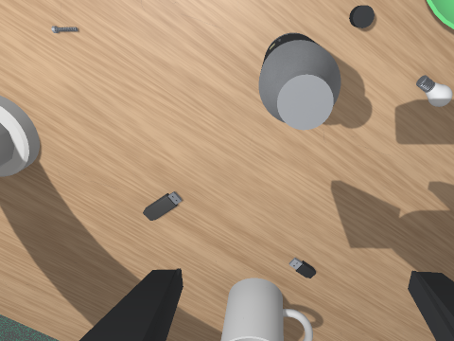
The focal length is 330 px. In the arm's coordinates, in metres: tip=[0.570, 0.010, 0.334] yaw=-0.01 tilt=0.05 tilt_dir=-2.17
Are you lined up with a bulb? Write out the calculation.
Bulb: pixel (435, 91)
Spot straight below the gripper: (282, 95)
Gap right in the picture ≈ 0.142 m
Gap up in the picture ≈ 0.010 m
Picture right, in the arm's axes = (cos(yaw), sin(yaw)) = (cos(-0.01), sin(-0.01)) = (1.000, -0.010)
Picture up, in the arm's axes = (-sin(yaw), cos(yaw)) = (0.010, 1.000)
Move = gap right * picture right + gap up * picture up = 0.142 * (1.000, -0.010) + 0.010 * (0.010, 1.000) = (0.142, 0.009) m
Goal = tip + move = (0.570, 0.010) + (0.142, 0.009) = (0.712, 0.019) m
Length of the move = sqrt(0.142^2 + 0.009^2) = 0.142 m
Lined up (within 0.02 m)? 0.142 >= 0.02, so no
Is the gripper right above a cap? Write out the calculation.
Cap: pixel (361, 16)
Spot straight below the gripper: (282, 95)
Gap right in the picture ≈ 0.065 m
Gap up in the picture ≈ 0.072 m
Picture right, in the arm's axes = (cos(yaw), sin(yaw)) = (cos(-0.01), sin(-0.01)) = (1.000, -0.010)
Picture up, in the arm's axes = (-sin(yaw), cos(yaw)) = (0.010, 1.000)
Move = gap right * picture right + gap up * picture up = 0.065 * (1.000, -0.010) + 0.072 * (0.010, 1.000) = (0.066, 0.071) m
Goal = tip + move = (0.570, 0.010) + (0.066, 0.071) = (0.636, 0.081) m
Length of the move = sqrt(0.066^2 + 0.071^2) = 0.097 m
Lined up (within 0.02 m)? 0.097 >= 0.02, so no
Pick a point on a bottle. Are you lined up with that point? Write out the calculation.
Bottle: pixel (300, 88)
Spot straight below the gripper: (282, 95)
Gap right in the picture ≈ 0.006 m
Gap up in the picture ≈ 0.039 m
Picture right, in the arm's axes = (cos(yaw), sin(yaw)) = (cos(-0.01), sin(-0.01)) = (1.000, -0.010)
Picture up, in the arm's axes = (-sin(yaw), cos(yaw)) = (0.010, 1.000)
Move = gap right * picture right + gap up * picture up = 0.006 * (1.000, -0.010) + 0.039 * (0.010, 1.000) = (0.006, 0.039) m
Goal = tip + move = (0.570, 0.010) + (0.006, 0.039) = (0.576, 0.049) m
Length of the move = sqrt(0.006^2 + 0.039^2) = 0.039 m
Lined up (within 0.02 m)? 0.039 >= 0.02, so no
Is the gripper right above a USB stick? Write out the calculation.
USB stick: pixel (303, 268)
Spot straight below the gripper: (282, 95)
Gap right in the picture ≈ 0.034 m
Gap up in the picture ≈ -0.217 m
Picture right, in the arm's axes = (cos(yaw), sin(yaw)) = (cos(-0.01), sin(-0.01)) = (1.000, -0.010)
Picture up, in the arm's axes = (-sin(yaw), cos(yaw)) = (0.010, 1.000)
Move = gap right * picture right + gap up * picture up = 0.034 * (1.000, -0.010) + (-0.217) * (0.010, 1.000) = (0.032, -0.217) m
Goal = tip + move = (0.570, 0.010) + (0.032, -0.217) = (0.602, -0.207) m
Length of the move = sqrt(0.032^2 + (-0.217)^2) = 0.219 m
Lined up (within 0.02 m)? 0.219 >= 0.02, so no
